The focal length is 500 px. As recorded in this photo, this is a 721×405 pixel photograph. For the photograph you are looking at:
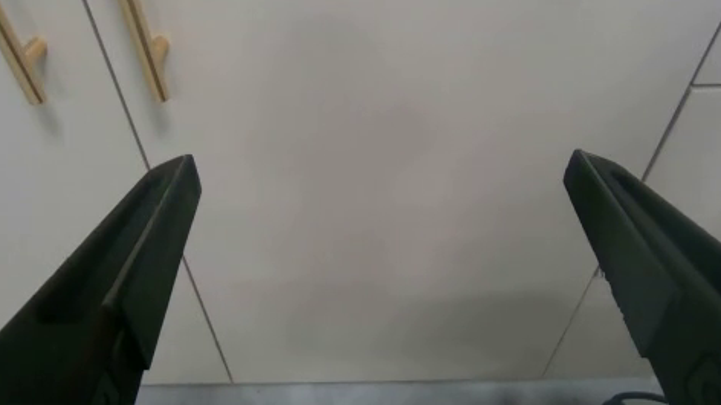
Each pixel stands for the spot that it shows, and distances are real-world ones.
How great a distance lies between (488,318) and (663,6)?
0.367 m

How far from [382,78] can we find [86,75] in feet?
0.665

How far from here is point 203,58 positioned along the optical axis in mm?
325

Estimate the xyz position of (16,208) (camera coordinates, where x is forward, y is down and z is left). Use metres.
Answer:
(0.420, 0.005, 0.299)

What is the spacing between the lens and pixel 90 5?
0.969 ft

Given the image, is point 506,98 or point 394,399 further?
point 394,399

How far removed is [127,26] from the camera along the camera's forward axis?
12.03 inches

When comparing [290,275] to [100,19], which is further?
[290,275]

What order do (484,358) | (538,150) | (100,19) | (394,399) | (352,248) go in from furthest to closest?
(394,399)
(484,358)
(352,248)
(538,150)
(100,19)

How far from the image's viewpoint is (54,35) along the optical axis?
30.9 centimetres

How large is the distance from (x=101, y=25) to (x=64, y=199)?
6.98 inches

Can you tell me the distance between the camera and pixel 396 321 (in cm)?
57.1

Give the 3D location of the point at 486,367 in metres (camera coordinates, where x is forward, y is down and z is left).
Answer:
(0.658, 0.216, -0.166)

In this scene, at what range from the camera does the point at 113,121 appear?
359 millimetres

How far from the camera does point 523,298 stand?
54.3 cm

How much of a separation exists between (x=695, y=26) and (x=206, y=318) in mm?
517

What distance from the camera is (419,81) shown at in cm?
34.3
